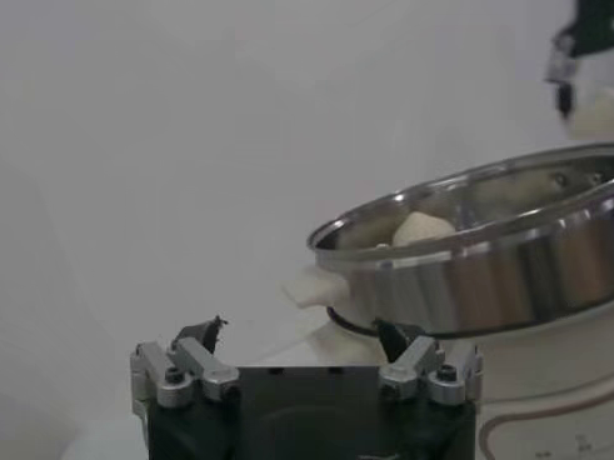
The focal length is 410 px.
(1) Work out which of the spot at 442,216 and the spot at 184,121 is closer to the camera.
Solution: spot at 442,216
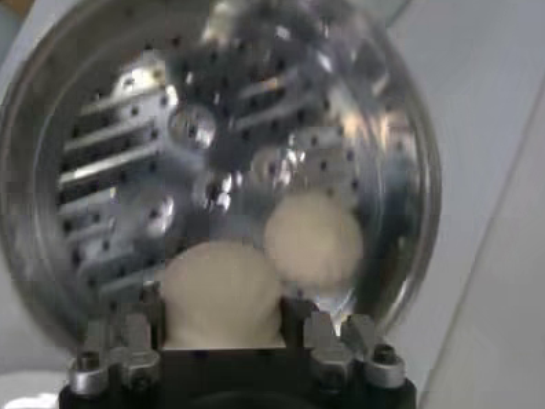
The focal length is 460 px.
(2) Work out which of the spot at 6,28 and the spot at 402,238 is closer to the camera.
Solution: spot at 402,238
